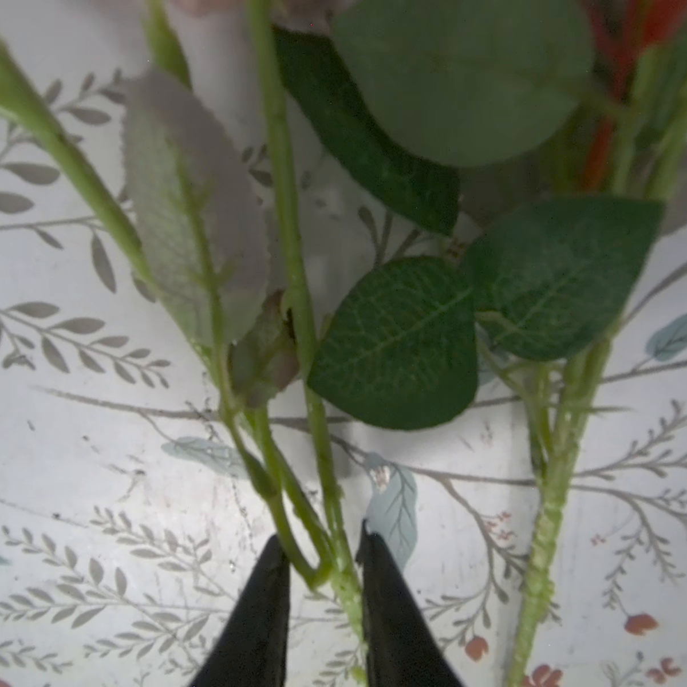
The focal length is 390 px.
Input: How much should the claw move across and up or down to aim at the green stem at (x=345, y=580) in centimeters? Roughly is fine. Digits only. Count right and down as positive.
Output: +0, +2
